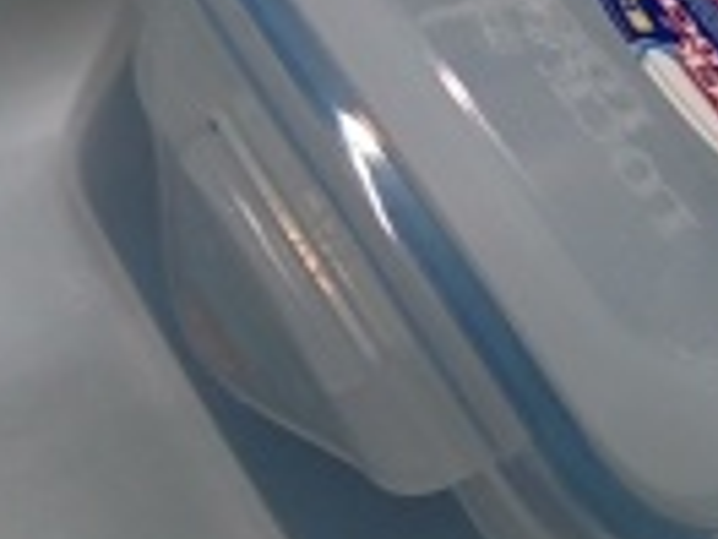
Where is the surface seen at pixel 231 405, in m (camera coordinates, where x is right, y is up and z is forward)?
(-0.016, -0.016, 0.144)

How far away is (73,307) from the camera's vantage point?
0.474 ft

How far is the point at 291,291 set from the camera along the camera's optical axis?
0.113 meters

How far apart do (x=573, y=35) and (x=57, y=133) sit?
0.069m

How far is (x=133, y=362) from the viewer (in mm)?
145

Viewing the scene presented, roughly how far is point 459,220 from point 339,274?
0.012 m

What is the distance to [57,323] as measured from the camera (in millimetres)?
142

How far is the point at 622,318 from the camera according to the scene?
0.115 metres

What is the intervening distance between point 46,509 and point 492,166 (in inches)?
2.45

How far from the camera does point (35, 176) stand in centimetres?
15.1

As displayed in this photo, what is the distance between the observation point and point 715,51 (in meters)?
0.141

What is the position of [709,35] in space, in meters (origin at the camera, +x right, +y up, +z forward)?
(0.040, 0.027, 0.142)

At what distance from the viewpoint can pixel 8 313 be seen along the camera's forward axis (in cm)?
13.9

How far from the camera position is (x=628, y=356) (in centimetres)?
11.3

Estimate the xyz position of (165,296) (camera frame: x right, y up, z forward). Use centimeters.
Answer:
(-2.4, -0.3, 14.4)
